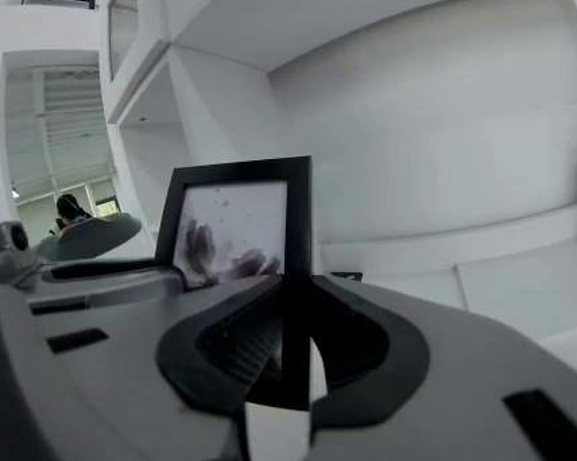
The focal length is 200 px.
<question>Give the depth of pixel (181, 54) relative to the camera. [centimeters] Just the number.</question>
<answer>19.1</answer>
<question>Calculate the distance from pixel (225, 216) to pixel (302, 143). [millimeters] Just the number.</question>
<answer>342</answer>
